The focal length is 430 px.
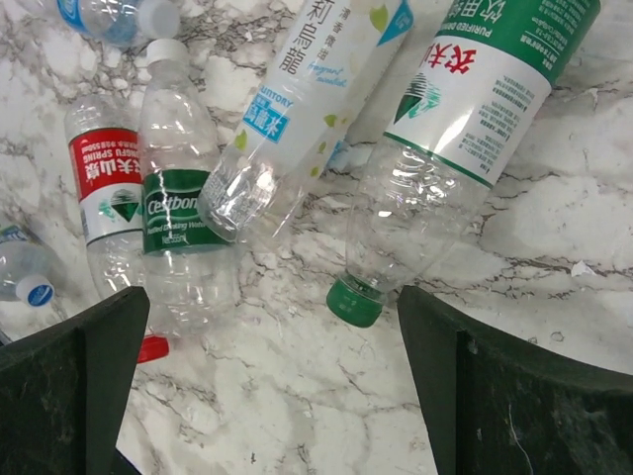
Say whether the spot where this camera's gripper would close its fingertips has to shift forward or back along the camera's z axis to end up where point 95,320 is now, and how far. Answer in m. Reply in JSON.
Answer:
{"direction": "back", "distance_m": 0.042}

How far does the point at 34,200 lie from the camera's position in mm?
484

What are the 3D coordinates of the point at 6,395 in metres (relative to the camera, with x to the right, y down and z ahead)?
(-0.055, 0.028, 0.071)

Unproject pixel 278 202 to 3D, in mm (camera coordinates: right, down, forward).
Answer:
(-24, -22, 264)

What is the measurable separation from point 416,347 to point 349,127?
172mm

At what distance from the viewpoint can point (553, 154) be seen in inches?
9.29

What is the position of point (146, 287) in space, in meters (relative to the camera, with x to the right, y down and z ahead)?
(-0.124, 0.036, 0.304)

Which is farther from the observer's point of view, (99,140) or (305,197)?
(99,140)

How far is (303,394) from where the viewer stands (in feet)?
1.004

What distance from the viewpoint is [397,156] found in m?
0.215

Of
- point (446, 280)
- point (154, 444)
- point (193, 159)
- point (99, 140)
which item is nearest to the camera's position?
point (446, 280)

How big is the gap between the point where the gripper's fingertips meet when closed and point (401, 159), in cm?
10.4

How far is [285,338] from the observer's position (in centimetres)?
31.4

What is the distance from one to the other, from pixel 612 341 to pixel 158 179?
0.284 meters

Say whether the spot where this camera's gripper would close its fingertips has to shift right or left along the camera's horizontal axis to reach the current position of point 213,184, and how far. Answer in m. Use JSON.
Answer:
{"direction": "left", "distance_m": 0.049}

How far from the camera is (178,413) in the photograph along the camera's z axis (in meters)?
0.364

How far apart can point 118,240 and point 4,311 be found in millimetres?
320

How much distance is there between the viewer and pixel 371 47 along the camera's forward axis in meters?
0.239

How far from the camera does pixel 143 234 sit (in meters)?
0.309

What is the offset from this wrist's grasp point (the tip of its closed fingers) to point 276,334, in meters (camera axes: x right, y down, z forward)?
(-0.014, 0.053, 0.170)

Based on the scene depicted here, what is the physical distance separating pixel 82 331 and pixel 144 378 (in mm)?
323

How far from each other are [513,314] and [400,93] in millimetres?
149

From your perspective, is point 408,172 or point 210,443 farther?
point 210,443

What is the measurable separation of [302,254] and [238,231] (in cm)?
6.1

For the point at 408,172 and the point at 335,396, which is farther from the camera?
the point at 335,396

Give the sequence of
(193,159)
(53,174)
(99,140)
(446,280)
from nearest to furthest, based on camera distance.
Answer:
(446,280)
(193,159)
(99,140)
(53,174)

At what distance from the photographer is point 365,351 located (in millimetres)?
284
